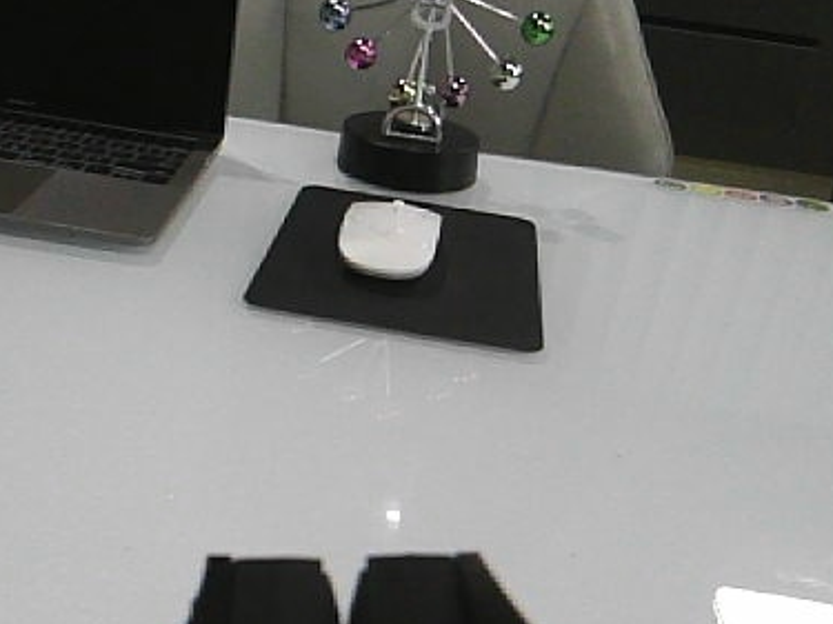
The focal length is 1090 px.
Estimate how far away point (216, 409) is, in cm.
49.1
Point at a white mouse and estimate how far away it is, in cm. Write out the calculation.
Pixel: (385, 236)
Edges: (340, 229), (436, 248)
Span in the image = √((436 − 340)² + (248 − 229)²) = 98 px
Real span ≈ 5.7 cm
Depth = focal length × real span ÷ span in the image = 1090 × 5.7 ÷ 98 = 63.4 cm
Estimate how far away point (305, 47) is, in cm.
104.7
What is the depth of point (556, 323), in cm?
62.0
